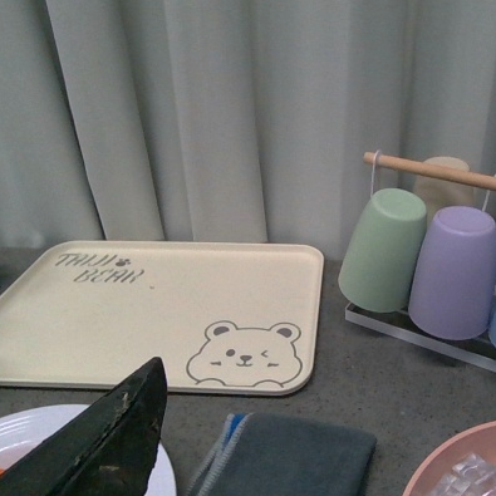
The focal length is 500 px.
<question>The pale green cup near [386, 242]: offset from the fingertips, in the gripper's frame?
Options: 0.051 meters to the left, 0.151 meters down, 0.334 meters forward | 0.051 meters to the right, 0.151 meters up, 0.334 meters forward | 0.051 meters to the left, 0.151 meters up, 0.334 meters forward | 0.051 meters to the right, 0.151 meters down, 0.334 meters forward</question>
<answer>0.051 meters to the right, 0.151 meters down, 0.334 meters forward</answer>
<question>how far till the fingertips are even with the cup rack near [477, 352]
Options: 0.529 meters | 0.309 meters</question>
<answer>0.309 meters</answer>
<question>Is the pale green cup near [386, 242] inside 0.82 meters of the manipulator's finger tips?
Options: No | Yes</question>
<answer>Yes</answer>
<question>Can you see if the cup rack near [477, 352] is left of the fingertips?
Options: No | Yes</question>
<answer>No</answer>
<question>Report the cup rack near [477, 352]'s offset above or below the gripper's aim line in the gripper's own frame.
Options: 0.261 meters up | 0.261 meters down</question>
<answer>0.261 meters down</answer>
